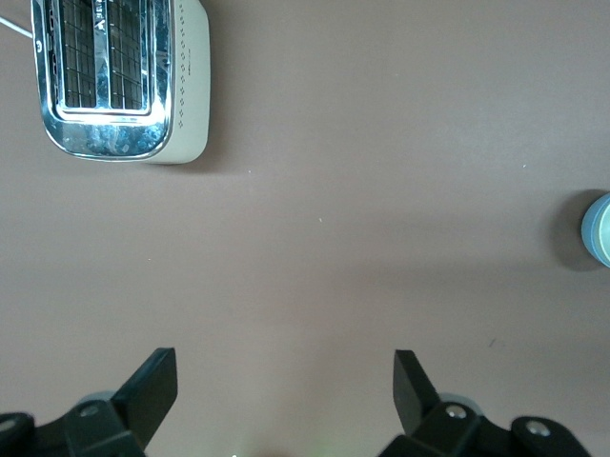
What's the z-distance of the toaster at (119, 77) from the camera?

It's 16.9 inches away.

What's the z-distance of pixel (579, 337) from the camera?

It's 25.1 inches away.

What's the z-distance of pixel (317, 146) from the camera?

It's 23.3 inches away.

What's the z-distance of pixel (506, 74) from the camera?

It's 22.5 inches away.

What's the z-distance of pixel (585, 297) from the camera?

It's 24.7 inches away.

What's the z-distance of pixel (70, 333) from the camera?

It's 25.4 inches away.

